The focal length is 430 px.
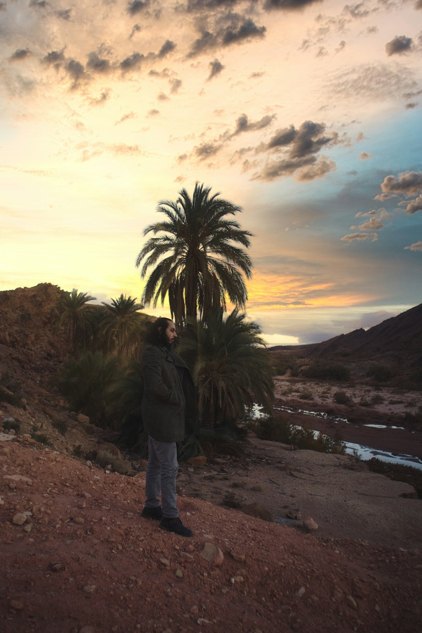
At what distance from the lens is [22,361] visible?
24.0 meters

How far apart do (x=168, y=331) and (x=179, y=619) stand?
253 centimetres

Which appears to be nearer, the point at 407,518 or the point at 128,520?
the point at 128,520

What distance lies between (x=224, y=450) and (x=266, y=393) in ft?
6.50

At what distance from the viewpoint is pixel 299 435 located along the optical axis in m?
14.9

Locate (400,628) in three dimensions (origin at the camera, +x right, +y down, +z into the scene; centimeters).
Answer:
(159, 261, 363)

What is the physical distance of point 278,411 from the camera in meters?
26.1

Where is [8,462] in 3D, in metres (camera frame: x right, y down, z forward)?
(-2.63, 1.89, 5.61)

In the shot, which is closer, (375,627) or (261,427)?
(375,627)

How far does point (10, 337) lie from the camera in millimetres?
27500

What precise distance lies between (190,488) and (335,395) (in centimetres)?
2417

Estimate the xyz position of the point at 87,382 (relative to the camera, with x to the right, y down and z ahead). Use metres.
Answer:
(-4.47, 2.41, 15.73)

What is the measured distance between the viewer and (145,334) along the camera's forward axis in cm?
473

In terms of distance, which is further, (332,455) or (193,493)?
(332,455)

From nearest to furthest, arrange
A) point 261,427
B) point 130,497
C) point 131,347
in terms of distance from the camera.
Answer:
1. point 130,497
2. point 261,427
3. point 131,347

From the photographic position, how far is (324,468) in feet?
35.3

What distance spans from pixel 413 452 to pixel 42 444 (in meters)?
14.1

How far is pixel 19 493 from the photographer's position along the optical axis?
4.71 m

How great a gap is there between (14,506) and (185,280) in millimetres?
13623

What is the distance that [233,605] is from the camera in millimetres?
3477

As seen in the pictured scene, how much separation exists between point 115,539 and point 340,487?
6425mm

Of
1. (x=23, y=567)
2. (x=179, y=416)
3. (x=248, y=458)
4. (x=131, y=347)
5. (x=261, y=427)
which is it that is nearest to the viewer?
(x=23, y=567)

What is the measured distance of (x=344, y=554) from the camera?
505 cm
